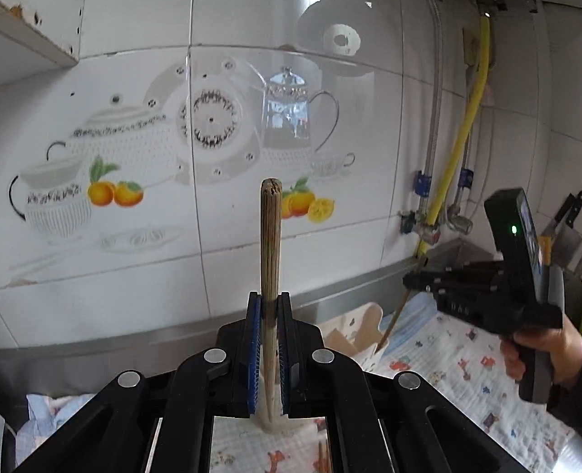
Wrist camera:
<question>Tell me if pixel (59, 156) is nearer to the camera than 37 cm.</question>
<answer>Yep.</answer>
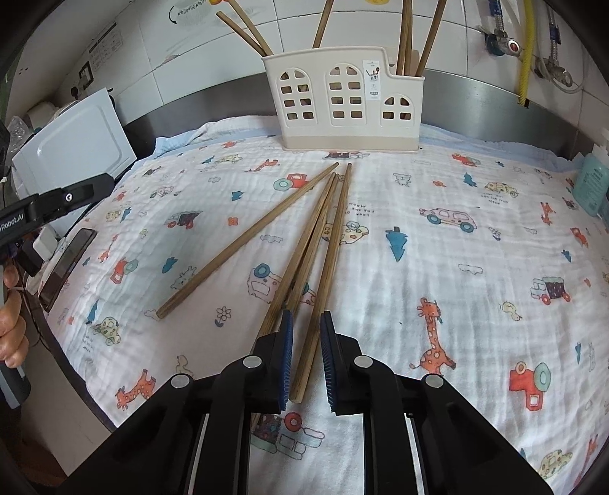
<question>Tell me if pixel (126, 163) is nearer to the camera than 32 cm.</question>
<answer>Nope.</answer>
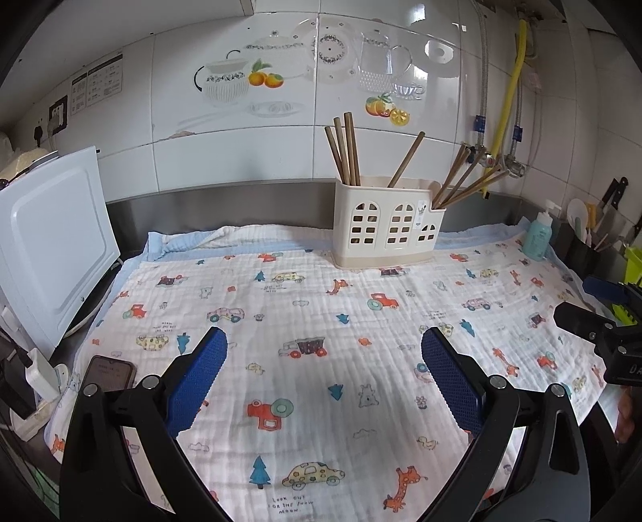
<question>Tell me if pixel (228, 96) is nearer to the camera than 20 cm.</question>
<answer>Nope.</answer>
